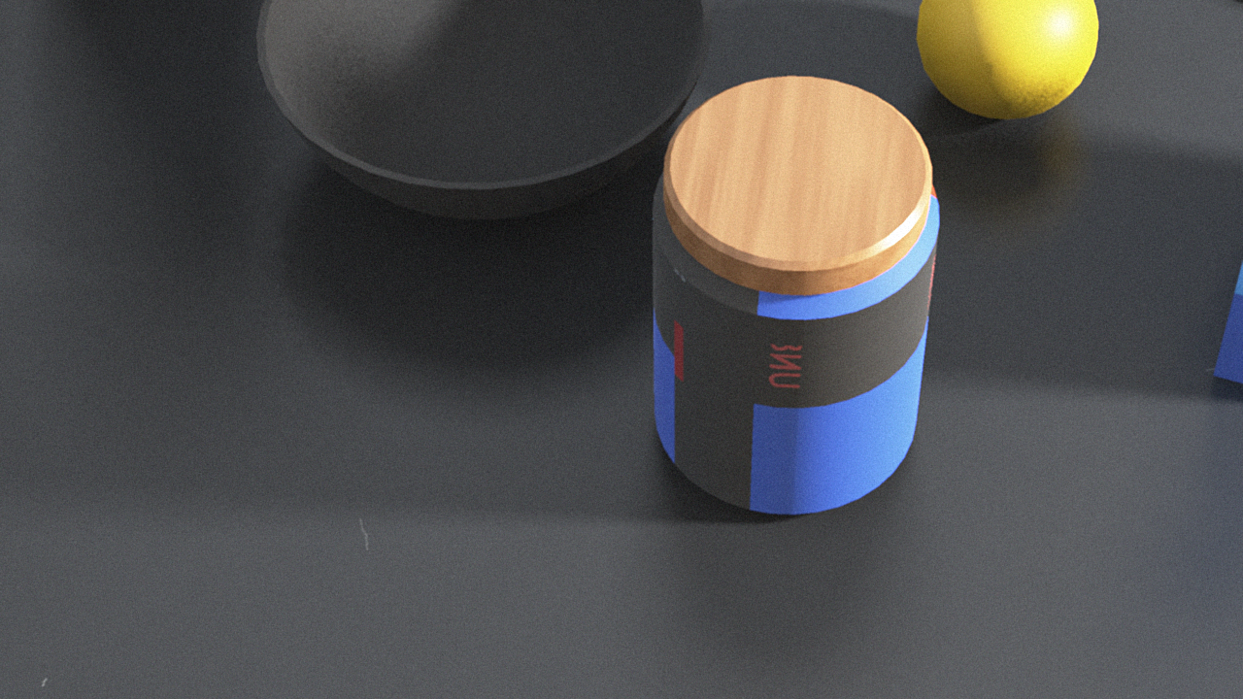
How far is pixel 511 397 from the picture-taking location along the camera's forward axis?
2.906 feet

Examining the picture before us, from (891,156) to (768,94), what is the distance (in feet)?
0.150

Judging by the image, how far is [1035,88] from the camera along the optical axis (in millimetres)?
932

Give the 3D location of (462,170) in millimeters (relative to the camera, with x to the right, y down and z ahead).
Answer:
(-59, -66, 950)

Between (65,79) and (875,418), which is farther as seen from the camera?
(65,79)

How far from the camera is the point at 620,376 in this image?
89.1 cm

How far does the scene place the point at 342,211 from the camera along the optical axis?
943 millimetres

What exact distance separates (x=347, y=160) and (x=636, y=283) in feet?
0.374

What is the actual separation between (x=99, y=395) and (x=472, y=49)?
20.6cm

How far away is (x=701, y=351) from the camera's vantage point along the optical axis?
0.797 metres

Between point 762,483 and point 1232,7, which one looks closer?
point 762,483

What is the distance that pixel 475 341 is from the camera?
2.959 ft

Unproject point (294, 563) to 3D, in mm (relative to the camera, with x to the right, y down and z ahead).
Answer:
(-108, 71, 843)

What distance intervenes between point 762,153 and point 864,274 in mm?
52

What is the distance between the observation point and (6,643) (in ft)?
2.705

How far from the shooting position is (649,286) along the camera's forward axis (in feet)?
3.008

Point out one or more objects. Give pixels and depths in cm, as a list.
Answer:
- jar (791, 292): 76.4 cm

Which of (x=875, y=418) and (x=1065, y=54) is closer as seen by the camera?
(x=875, y=418)
